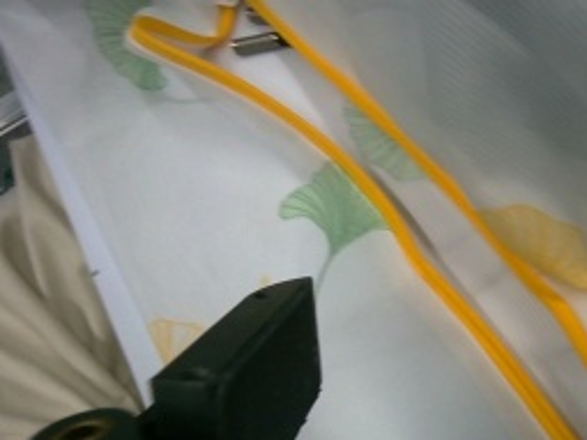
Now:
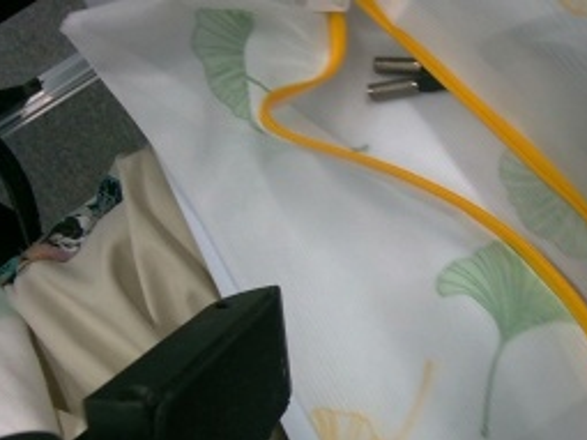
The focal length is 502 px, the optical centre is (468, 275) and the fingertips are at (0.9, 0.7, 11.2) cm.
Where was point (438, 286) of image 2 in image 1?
[281, 211]
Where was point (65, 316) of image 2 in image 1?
out of view
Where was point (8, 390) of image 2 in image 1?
out of view
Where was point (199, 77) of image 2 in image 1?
[84, 30]
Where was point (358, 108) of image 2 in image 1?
[226, 62]
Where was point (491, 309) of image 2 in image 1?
[324, 227]
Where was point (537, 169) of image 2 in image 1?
[367, 110]
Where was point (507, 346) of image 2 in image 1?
[334, 259]
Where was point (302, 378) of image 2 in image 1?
[147, 295]
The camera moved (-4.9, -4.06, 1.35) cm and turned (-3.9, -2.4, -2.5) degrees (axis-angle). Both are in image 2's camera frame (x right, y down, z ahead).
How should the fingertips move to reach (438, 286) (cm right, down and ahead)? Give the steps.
Match in image 1: (281, 211)
Lens distortion: small
Corrected for the turn = (281, 211) rotated by (3.9, 2.4, 2.5) degrees = (306, 169)
Disparity in x = 306 - 438 = -132 px
Pixels from centre = 306 - 468 = -162 px
Depth = (focal length * move right - pixels from centre * move ahead) / disparity = (502 * (-4.9) - (-162) * 1.35) / (-132) = (-2459.8 - (-218.7)) / (-132) = -2241.1 / (-132) = 17.0 cm
Right of the camera = (x - centre x) * depth / focal length = (438 - 468) * 17.0 / 502 = -1.0 cm
Down from the camera = (y - centre y) * depth / focal length = (286 - 275) * 17.0 / 502 = 0.4 cm
Offset = (right, down, depth) - fingertips = (-1.0, 0.4, 17.0) - (0.9, 0.7, 11.2) = (-1.9, -0.3, 5.8) cm
Would closing now pinch that exact spot? no
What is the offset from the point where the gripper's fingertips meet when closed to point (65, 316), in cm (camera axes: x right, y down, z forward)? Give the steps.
Match in image 1: out of view, so can't triangulate
Depth by eye: about 24.2 cm
Right of the camera: about -19.7 cm
Down from the camera: about 2.0 cm
Offset = (right, down, depth) - fingertips = (-19.7, 2.0, 24.2) - (0.9, 0.7, 11.2) = (-20.6, 1.3, 13.0) cm
Would closing now pinch that exact spot? no
